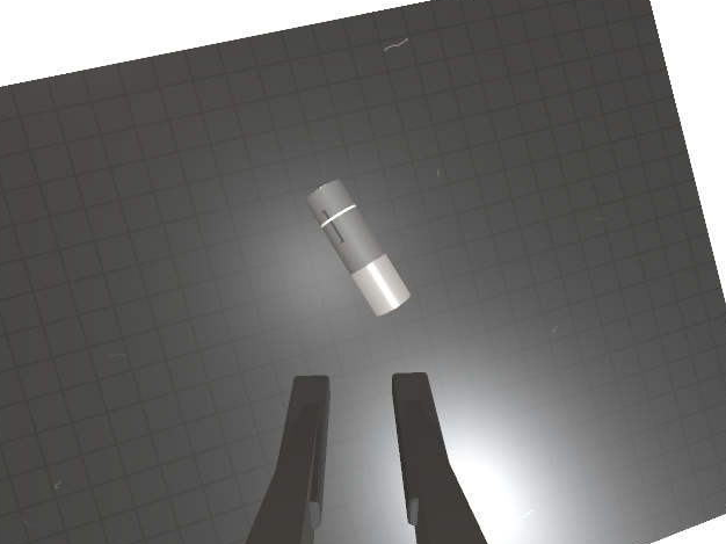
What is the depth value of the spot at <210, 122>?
20.7 centimeters
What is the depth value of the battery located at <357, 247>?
19.5 centimeters
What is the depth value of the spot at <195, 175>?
20.6 centimeters
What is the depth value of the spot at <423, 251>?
22.1 centimeters
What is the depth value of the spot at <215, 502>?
20.7 centimeters
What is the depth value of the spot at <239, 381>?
20.9 centimeters
